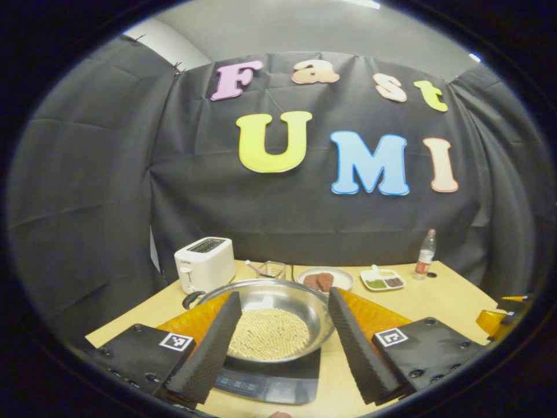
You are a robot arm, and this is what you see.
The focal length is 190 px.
closest to lens, the white toaster at (204,264) or the spot at (131,197) - The white toaster at (204,264).
the spot at (350,233) z distance from camera - 76.4 cm.
Euclidean distance the spot at (350,233) to the white toaster at (204,264) - 60.3 cm.
the spot at (395,219) camera range - 72.2 cm.
